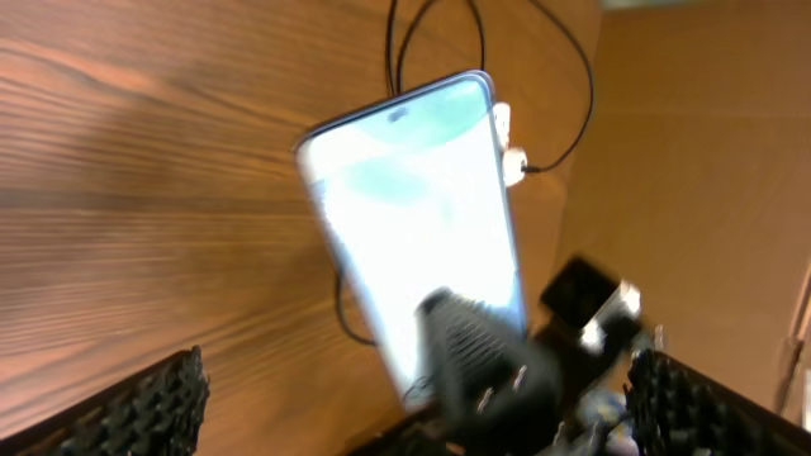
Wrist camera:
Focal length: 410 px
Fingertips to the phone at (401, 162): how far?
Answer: about 3.2 in
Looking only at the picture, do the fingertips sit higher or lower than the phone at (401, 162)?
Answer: lower
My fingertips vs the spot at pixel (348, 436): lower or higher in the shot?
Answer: higher
